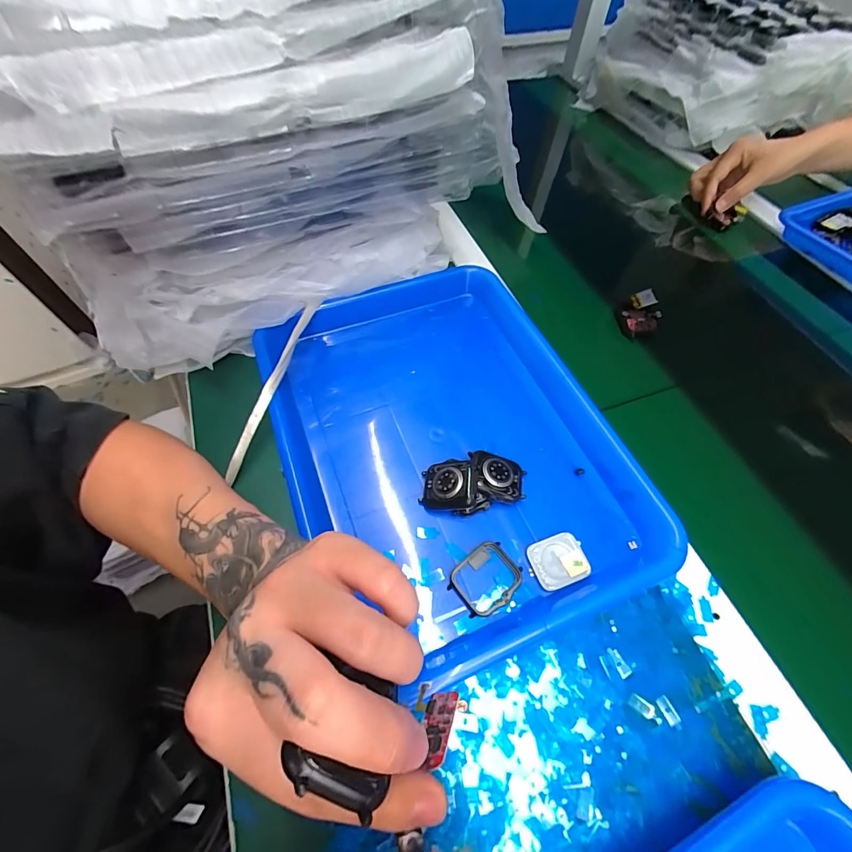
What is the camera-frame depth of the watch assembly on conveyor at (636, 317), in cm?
40.7
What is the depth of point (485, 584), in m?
0.269
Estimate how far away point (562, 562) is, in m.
0.275
